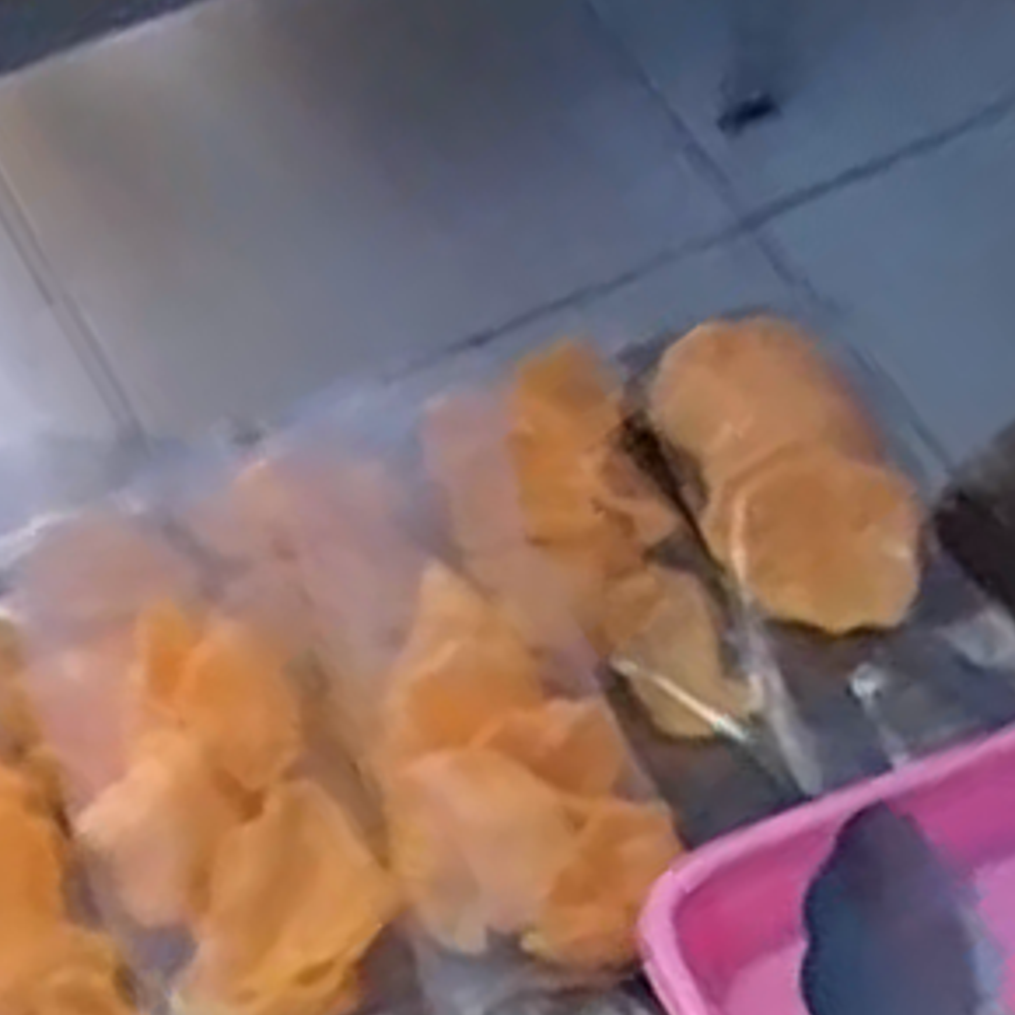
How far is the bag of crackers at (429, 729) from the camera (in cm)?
71.0
